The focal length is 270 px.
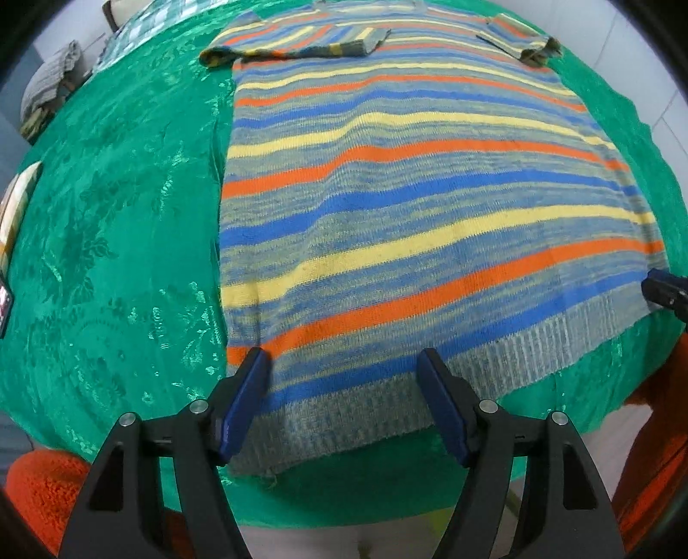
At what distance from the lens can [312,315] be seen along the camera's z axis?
4.40 inches

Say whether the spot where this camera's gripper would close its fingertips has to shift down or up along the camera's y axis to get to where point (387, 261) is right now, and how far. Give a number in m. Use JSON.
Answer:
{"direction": "up", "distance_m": 0.044}

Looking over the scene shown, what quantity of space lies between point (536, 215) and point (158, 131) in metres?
0.29

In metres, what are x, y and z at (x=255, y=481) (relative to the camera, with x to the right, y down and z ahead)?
(-0.041, 0.096, 0.096)

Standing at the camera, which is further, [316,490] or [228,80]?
[228,80]

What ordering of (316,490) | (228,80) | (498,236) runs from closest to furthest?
(316,490) → (498,236) → (228,80)

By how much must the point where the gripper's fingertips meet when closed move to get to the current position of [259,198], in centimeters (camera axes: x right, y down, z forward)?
(-4.3, -8.0, 0.1)

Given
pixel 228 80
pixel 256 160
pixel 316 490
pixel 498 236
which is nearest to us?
pixel 316 490

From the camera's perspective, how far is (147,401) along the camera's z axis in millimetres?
105

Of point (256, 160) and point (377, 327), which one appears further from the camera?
point (256, 160)

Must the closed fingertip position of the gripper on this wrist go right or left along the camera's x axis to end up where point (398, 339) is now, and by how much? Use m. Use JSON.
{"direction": "right", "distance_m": 0.025}

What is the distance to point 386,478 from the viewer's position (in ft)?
0.32

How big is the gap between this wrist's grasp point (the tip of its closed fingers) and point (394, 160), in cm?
10.6

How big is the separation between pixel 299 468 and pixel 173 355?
3.23 inches

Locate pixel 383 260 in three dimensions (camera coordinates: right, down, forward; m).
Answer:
(0.019, -0.010, 0.118)

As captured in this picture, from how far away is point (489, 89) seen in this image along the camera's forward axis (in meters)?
0.15

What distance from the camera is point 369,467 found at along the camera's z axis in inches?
3.87

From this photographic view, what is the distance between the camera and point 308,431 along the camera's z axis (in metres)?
0.10

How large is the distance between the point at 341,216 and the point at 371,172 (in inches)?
1.24

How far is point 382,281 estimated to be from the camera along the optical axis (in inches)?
4.53

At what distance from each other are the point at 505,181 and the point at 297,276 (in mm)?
129

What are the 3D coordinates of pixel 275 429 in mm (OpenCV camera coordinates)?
(-28, 64, 100)

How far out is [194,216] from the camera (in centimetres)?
13.4

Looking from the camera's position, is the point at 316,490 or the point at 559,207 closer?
the point at 316,490

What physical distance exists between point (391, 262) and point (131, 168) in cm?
21.4

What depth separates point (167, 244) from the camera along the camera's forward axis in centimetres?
12.9

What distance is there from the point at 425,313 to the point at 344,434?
0.06 m
